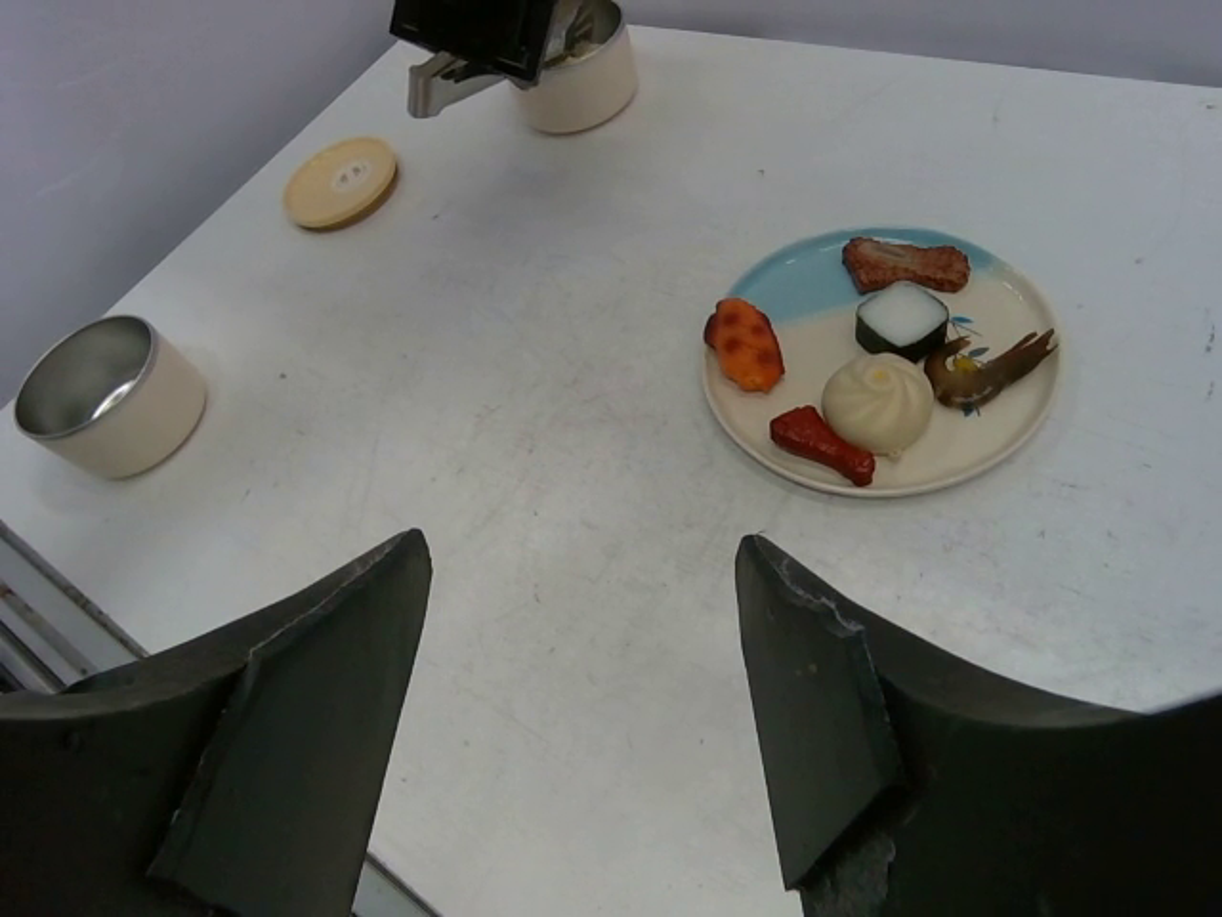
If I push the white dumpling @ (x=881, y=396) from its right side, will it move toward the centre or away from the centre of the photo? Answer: toward the centre
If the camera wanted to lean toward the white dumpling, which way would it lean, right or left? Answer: right
